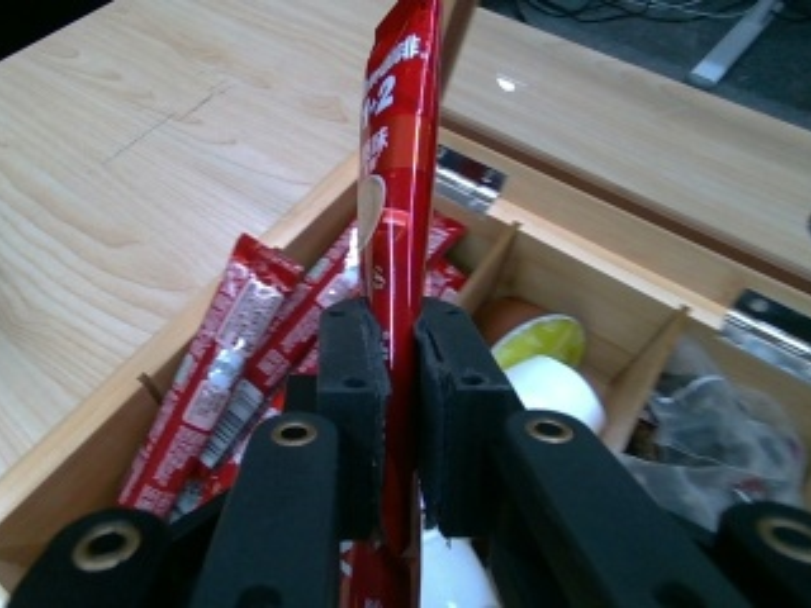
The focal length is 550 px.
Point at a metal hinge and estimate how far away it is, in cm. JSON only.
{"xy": [776, 335], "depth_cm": 19.6}
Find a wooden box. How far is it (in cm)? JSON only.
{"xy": [604, 244], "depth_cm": 21.7}
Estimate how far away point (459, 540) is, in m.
0.176
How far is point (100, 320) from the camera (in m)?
0.287
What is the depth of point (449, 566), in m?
0.169
